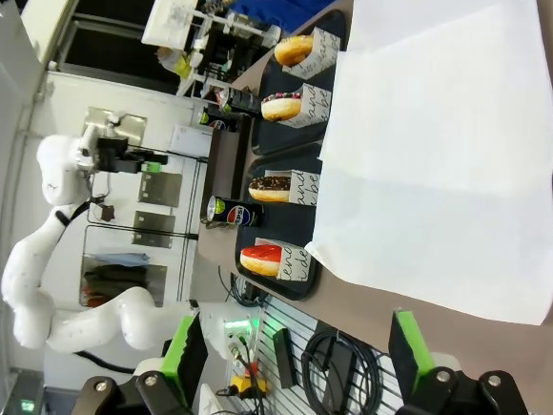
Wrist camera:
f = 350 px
Prompt: Measured from the camera, is the point at column 259, row 129 farther than the point at column 425, row 296?
Response: Yes

Prompt: What's the depth to the point at column 511, row 363 (millimetres)?
Response: 234 mm

Prompt: What depth does the camera see the point at column 465, row 339 at (millimetres)?
Response: 289 mm

Prompt: So is the point at column 68, row 118 further from the camera than 7800 mm, would you say?
Response: No

Prompt: How far away does the point at column 118, row 230 sit from the point where this was shot (millimetres)?
Response: 3515 mm

